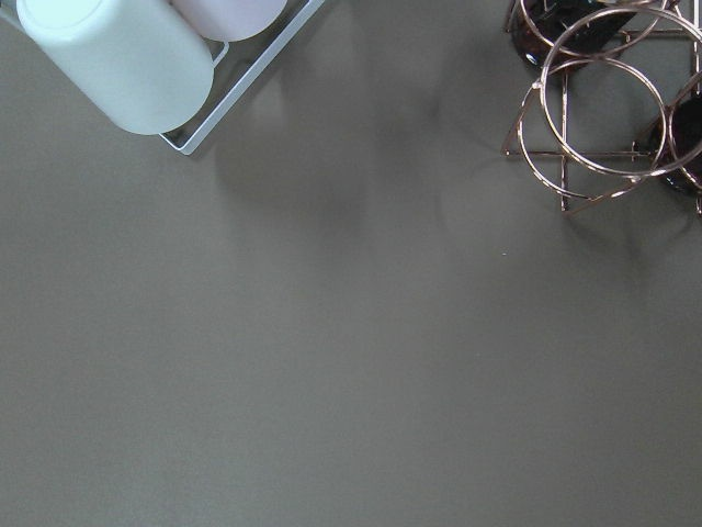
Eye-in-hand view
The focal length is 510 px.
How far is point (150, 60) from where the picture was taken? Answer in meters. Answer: About 0.266 meters from the camera.
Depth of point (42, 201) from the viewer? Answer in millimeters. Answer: 414 millimeters from the camera.
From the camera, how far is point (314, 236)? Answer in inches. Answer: I'd estimate 15.1 inches.
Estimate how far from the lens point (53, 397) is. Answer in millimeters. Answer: Depth: 402 millimeters.
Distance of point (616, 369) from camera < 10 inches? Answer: No.
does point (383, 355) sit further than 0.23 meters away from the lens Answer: Yes.
